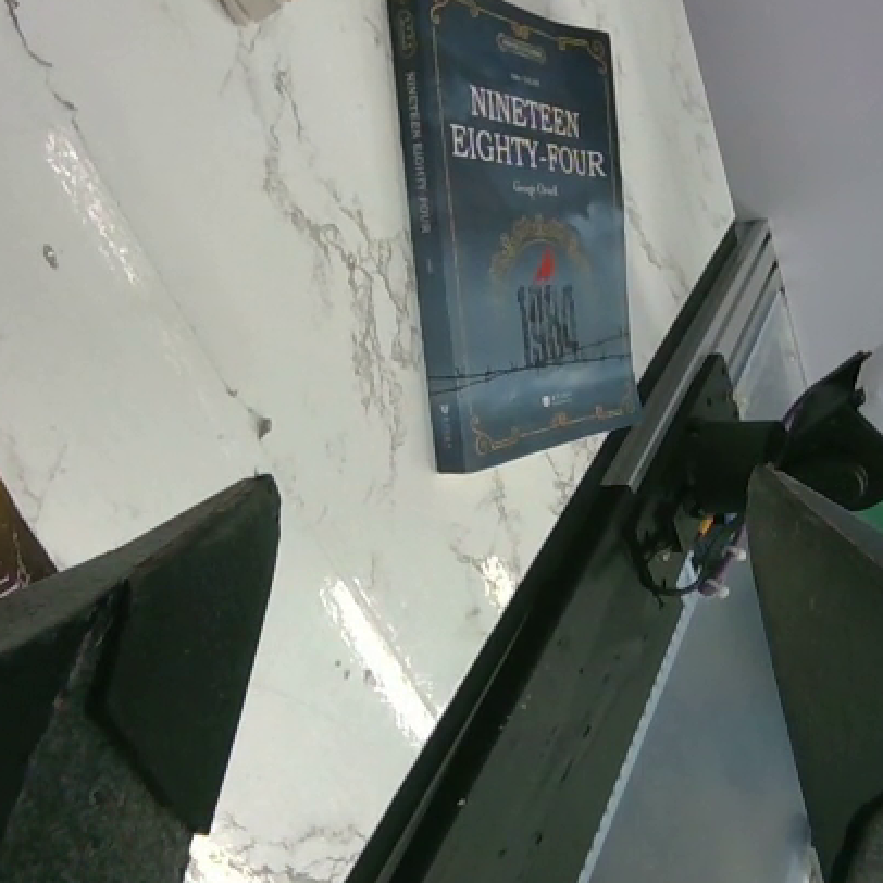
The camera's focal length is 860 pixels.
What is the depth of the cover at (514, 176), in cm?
39.6
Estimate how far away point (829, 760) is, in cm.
10.9
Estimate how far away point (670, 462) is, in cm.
55.4
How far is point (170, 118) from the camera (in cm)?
26.3
